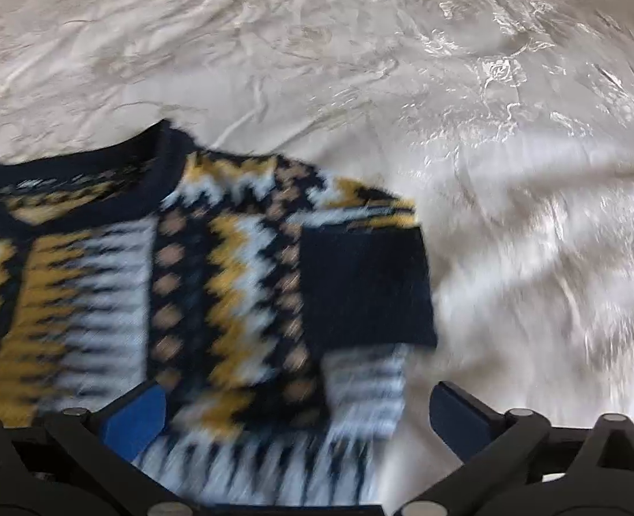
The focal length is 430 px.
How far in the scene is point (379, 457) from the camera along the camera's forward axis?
0.556 feet

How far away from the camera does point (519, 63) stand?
357mm

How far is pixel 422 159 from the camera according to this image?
27.0 cm

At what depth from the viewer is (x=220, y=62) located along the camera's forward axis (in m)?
0.337

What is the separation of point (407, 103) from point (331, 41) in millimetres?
110

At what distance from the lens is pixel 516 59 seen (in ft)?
1.187

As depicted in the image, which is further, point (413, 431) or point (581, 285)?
point (581, 285)

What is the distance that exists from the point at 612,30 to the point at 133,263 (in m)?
0.676

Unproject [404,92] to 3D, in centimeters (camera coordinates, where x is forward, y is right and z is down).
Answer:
(31.2, 6.8, -12.8)

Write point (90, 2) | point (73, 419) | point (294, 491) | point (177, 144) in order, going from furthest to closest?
point (90, 2)
point (177, 144)
point (294, 491)
point (73, 419)

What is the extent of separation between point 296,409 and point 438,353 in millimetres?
74

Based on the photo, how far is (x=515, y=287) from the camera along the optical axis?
21.9 cm

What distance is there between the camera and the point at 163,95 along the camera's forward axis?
314mm

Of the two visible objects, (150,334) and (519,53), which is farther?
(519,53)

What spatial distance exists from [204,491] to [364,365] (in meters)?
0.089

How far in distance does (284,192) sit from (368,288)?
8.0 centimetres

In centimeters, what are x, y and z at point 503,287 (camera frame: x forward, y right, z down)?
(22.0, 10.2, 1.5)

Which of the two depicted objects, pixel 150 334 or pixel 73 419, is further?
pixel 150 334

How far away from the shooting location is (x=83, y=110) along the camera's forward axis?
31.0 centimetres

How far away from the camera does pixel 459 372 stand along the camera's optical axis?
19.2 cm

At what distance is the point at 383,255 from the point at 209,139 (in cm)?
15.1

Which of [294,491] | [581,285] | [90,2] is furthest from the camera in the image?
[90,2]

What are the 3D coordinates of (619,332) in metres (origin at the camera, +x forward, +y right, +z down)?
(0.200, 0.175, 0.039)
